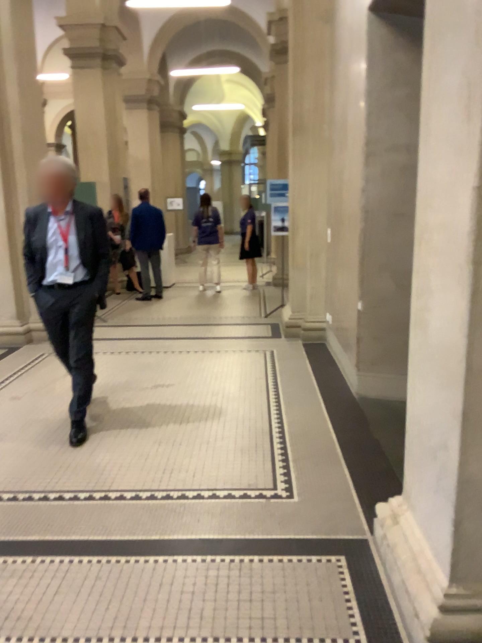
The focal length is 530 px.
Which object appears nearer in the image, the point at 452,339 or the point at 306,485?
the point at 452,339

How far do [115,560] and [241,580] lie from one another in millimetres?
544

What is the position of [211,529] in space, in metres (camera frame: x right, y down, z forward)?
(-0.13, 0.98, 2.41)

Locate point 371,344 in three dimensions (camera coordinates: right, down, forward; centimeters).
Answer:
(98, 22, 396)

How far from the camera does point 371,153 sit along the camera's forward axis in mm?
3670

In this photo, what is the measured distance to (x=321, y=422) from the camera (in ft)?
11.8

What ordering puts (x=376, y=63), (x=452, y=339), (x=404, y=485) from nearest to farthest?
(x=452, y=339), (x=404, y=485), (x=376, y=63)

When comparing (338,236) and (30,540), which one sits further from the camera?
(338,236)

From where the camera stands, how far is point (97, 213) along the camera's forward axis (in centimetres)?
343

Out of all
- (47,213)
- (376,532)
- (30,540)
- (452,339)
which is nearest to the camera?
(452,339)

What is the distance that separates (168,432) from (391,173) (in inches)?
92.3

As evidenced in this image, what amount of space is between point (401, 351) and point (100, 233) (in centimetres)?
233

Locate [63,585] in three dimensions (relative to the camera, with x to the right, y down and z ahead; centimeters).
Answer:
(-69, 106, 207)

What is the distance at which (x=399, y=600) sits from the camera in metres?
1.80

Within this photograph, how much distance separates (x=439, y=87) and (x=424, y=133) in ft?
0.43

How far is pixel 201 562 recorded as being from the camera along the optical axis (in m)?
2.19

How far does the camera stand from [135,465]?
3062mm

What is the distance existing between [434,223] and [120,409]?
112 inches

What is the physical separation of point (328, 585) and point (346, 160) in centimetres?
283

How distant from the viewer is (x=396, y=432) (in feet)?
11.3

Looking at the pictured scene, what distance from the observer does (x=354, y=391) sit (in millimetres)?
4074

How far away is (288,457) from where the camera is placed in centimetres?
308

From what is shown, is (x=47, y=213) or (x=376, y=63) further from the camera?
(x=376, y=63)
